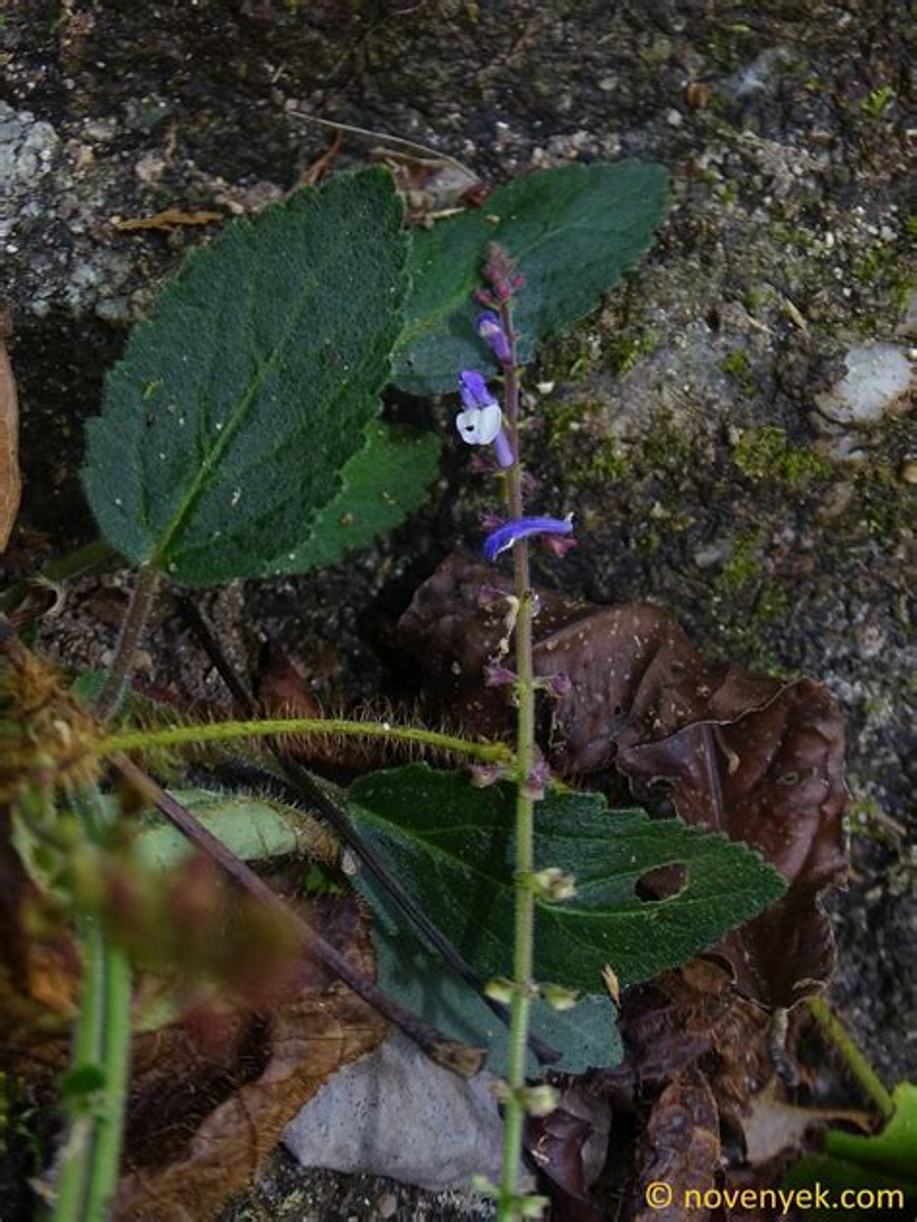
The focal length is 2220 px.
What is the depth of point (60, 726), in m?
0.360
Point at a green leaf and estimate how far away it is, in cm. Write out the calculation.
Position in the image: (569, 840)
Endpoints: (356, 824), (755, 913)
Size in the image = √((755 − 356)² + (913 − 824)²) = 409 px
Physical size ≈ 7.2 cm
Distance = focal length × physical size / size in the image = 2220 × 7.2 / 409 = 39.1 cm
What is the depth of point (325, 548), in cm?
40.9
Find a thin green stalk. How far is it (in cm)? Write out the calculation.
Position in the image: (296, 729)
Endpoints: (107, 737), (509, 753)
Size in the image = √((509 − 107)² + (753 − 737)²) = 402 px
Physical size ≈ 6.9 cm
Distance = focal length × physical size / size in the image = 2220 × 6.9 / 402 = 38.1 cm
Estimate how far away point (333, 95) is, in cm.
47.2
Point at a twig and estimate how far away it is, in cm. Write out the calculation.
Position in the image: (349, 830)
Endpoints: (182, 602), (542, 1062)
Size in the image = √((542 − 182)² + (1062 − 602)²) = 584 px
Physical size ≈ 10.7 cm
Distance = focal length × physical size / size in the image = 2220 × 10.7 / 584 = 40.7 cm
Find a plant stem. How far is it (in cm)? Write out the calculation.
Position in the image: (521, 814)
Endpoints: (505, 304), (513, 1217)
Size in the image = √((513 − 505)² + (1217 − 304)²) = 913 px
Physical size ≈ 14.7 cm
Distance = focal length × physical size / size in the image = 2220 × 14.7 / 913 = 35.7 cm
